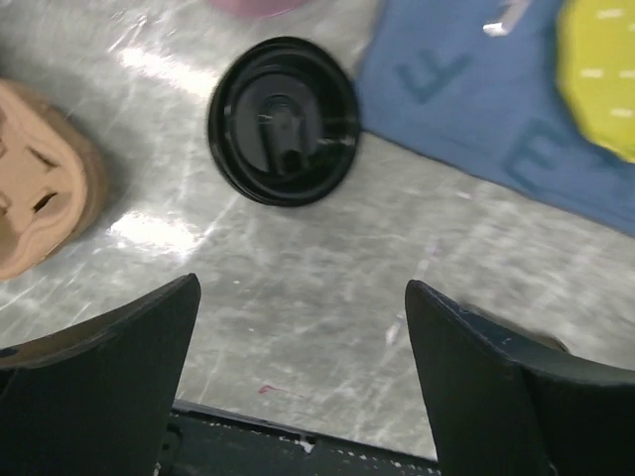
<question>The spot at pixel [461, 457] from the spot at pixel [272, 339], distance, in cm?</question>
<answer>Around 25.9 cm, point to point.</answer>
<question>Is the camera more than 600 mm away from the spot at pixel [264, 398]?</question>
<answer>no</answer>
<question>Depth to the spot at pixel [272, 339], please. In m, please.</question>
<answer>The spot at pixel [272, 339] sits about 0.339 m away.</answer>
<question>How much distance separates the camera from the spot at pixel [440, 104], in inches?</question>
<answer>Looks like 12.3 in.</answer>
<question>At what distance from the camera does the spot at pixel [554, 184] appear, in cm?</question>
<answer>The depth is 34.8 cm.</answer>
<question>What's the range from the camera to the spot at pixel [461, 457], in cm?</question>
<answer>Close to 9.3 cm.</answer>
